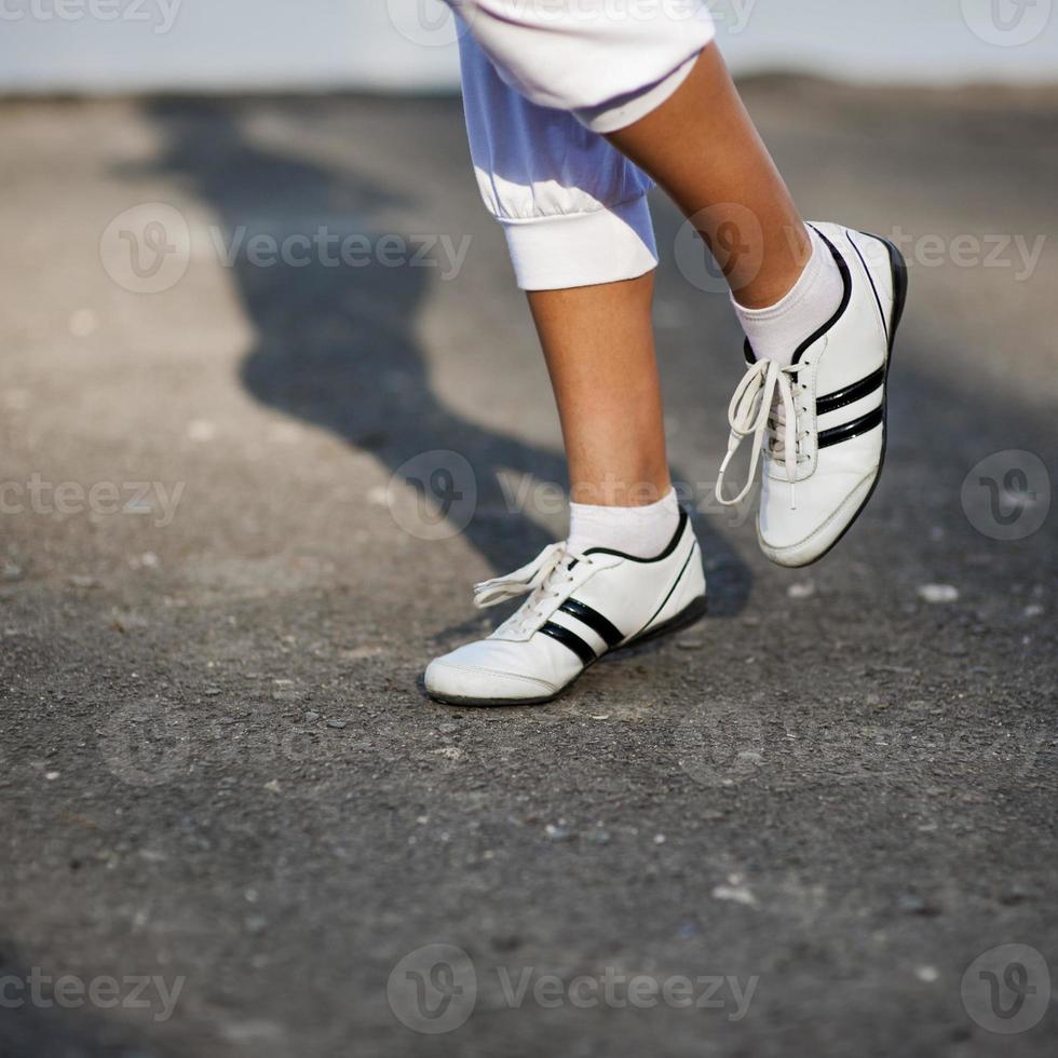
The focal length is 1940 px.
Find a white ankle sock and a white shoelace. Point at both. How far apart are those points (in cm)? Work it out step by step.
White ankle sock: pixel (796, 308), depth ≈ 136.2 cm
White shoelace: pixel (764, 420), depth ≈ 139.3 cm
Gap across the image ≈ 7.9 cm
Depth gap = 139.3 − 136.2 = 3.1 cm
Straight-line distance = √(gap across the image² + depth gap²) = √(7.9² + 3.1²) = 8.5 cm
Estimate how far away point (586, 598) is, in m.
1.393
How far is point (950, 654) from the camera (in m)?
1.492
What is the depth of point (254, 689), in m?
1.419
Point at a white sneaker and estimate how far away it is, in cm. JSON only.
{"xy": [823, 408], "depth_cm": 138.5}
